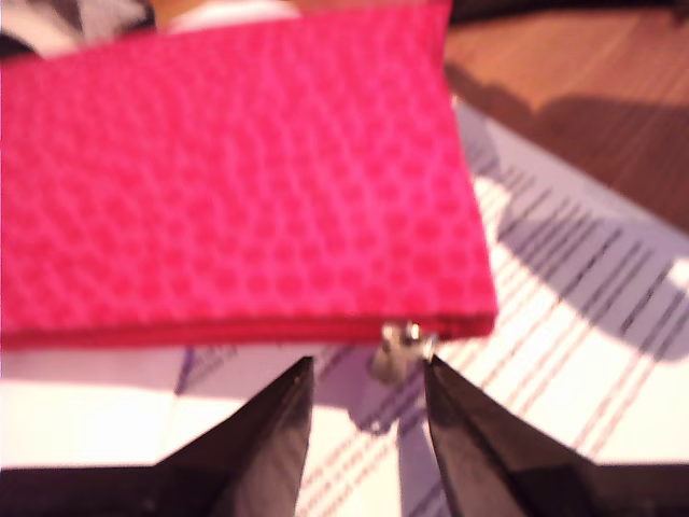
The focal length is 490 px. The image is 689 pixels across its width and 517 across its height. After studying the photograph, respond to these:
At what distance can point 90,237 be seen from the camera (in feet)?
0.431

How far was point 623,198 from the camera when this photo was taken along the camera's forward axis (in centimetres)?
19.8

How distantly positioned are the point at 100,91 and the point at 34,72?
0.038m

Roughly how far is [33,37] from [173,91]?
0.483ft

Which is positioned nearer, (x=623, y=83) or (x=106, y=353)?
(x=106, y=353)

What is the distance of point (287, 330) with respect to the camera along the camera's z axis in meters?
0.123

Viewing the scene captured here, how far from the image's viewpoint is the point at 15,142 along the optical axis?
15.2 cm

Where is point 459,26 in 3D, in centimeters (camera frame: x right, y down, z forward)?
(6.0, -13.3, 27.4)

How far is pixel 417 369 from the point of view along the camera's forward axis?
5.90 inches

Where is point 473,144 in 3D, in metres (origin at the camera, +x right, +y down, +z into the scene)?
(0.053, -0.053, 0.215)

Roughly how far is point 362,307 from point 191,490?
59mm

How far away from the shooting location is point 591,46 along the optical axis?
0.267 metres

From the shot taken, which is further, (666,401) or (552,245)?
(552,245)

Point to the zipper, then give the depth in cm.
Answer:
[249, 329], 12.3 cm

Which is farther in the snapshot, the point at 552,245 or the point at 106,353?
the point at 552,245

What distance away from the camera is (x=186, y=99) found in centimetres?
14.9

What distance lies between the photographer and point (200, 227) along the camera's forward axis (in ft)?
0.418

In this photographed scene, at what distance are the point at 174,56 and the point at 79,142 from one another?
0.042 meters
